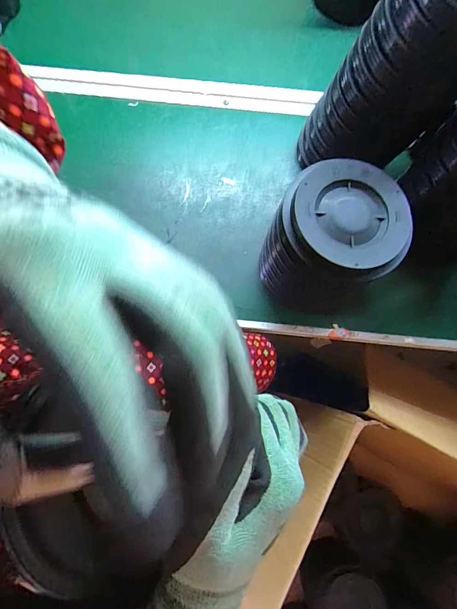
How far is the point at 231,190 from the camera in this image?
47.0 centimetres

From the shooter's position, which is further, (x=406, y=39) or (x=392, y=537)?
(x=392, y=537)

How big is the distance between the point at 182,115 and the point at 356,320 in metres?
0.392

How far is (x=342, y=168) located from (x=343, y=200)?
31mm

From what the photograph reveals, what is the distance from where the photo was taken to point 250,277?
0.437m

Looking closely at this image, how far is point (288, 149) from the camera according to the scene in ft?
1.587

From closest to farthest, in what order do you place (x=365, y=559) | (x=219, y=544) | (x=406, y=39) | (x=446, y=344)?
(x=219, y=544) → (x=406, y=39) → (x=446, y=344) → (x=365, y=559)

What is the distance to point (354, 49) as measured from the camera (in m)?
0.363

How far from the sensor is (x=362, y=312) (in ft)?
1.378

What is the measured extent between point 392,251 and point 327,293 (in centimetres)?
13.8

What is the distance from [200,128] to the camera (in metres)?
0.500

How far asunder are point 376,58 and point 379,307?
27.1cm

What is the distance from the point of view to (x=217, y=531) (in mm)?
163

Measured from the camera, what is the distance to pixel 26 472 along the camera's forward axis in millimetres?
97

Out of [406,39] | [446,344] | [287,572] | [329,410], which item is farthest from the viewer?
[329,410]

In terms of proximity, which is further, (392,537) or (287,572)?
(392,537)

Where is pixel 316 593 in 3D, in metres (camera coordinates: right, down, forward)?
(0.153, 0.504, 0.581)

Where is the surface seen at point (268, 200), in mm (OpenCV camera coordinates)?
(56, -145, 465)

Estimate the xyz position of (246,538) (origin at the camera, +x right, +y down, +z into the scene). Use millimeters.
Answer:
(9, 119, 170)

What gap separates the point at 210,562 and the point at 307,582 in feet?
1.897

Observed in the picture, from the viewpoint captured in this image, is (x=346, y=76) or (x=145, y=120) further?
(x=145, y=120)

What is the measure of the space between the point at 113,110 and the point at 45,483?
0.545 m

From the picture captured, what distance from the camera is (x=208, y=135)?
49.9cm
